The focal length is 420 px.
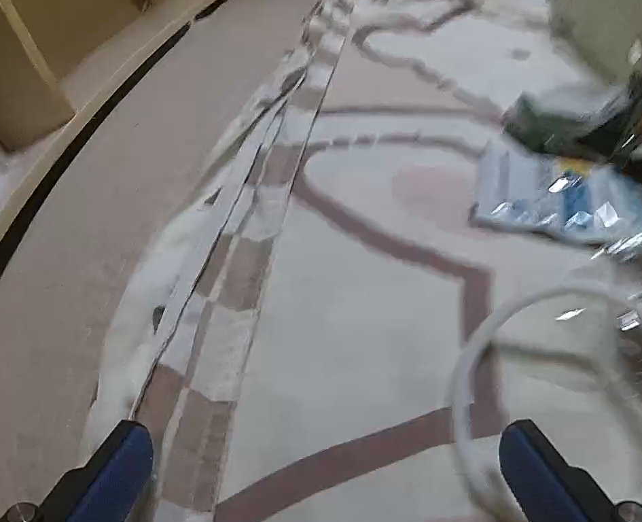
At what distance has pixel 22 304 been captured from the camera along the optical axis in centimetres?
23.3

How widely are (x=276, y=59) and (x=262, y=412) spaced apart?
1.234ft

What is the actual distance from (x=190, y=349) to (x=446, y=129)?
7.58 inches

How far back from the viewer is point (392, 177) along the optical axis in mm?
208

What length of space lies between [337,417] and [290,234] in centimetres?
8.8

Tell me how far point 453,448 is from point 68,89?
64.4 centimetres

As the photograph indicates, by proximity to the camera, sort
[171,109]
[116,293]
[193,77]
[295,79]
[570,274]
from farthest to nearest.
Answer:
[193,77] > [171,109] > [295,79] > [116,293] > [570,274]

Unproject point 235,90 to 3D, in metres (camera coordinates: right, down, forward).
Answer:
(-0.079, -0.161, 0.364)

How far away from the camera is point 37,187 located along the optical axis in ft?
1.082

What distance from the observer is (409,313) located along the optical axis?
152 mm

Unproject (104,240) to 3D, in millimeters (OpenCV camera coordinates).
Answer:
(-144, -16, 252)

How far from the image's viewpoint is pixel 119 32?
2.402ft

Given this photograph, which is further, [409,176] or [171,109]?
[171,109]

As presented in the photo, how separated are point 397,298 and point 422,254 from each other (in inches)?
1.04

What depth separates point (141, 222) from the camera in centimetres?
25.3

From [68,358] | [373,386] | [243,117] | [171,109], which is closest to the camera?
[373,386]

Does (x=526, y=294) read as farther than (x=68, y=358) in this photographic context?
No

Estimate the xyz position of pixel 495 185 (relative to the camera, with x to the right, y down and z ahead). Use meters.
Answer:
(0.088, -0.040, 0.197)

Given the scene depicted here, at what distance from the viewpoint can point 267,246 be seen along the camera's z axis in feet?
0.596

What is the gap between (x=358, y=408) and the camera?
0.128m

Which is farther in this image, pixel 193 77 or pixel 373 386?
pixel 193 77

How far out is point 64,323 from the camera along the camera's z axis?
0.682 ft

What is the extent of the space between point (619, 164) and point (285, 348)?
0.714 ft
